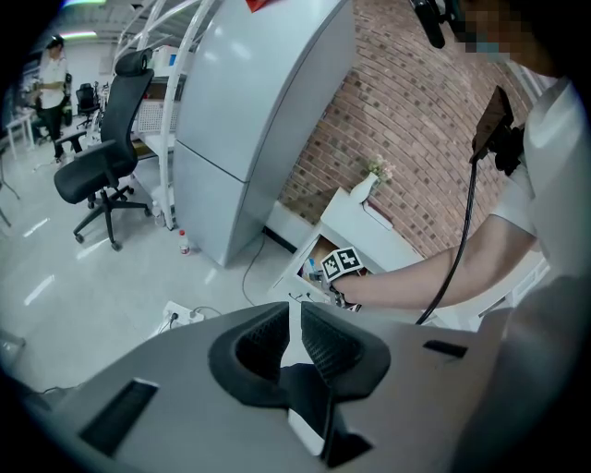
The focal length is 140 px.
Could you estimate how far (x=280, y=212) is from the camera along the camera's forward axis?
1.288 m

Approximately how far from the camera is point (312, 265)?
1.738 feet

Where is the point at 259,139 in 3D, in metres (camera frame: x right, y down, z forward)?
(-0.131, -0.328, 0.419)

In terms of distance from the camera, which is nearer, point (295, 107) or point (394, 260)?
point (295, 107)

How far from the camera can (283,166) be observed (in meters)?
0.824

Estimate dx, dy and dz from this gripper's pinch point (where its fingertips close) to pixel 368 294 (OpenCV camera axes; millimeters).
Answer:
(163, 92, 191)

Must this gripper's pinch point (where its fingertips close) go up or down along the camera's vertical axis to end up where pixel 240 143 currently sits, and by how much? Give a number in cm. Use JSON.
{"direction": "up", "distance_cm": 38.4}

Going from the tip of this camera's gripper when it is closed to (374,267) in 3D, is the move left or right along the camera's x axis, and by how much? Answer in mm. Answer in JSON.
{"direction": "right", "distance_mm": 314}

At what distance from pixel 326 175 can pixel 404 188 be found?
59.7 cm

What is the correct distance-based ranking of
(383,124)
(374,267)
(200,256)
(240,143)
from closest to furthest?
(240,143) → (374,267) → (383,124) → (200,256)

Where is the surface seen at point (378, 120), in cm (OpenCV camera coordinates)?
(53.4, -75.6, 70.2)

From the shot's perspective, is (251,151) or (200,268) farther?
(200,268)

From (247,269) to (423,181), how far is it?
1.499m

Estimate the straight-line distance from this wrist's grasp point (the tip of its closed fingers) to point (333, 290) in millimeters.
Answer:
301

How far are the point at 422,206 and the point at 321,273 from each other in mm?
1013

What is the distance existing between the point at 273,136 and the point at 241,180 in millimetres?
220

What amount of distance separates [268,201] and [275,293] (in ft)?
2.177

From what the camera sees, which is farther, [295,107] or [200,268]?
[200,268]

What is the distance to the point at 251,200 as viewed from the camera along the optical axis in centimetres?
70.4

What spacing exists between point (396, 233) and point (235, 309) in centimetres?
131.8

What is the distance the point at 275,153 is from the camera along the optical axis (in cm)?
60.7

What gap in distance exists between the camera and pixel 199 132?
0.464 m

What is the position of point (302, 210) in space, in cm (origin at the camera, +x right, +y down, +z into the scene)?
(4.0, -21.2, 122.9)

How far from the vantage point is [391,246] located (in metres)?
0.705

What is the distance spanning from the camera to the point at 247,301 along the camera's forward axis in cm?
90.1

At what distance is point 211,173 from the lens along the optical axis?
21.62 inches

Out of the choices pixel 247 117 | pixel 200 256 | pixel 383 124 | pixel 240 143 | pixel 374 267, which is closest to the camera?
pixel 247 117
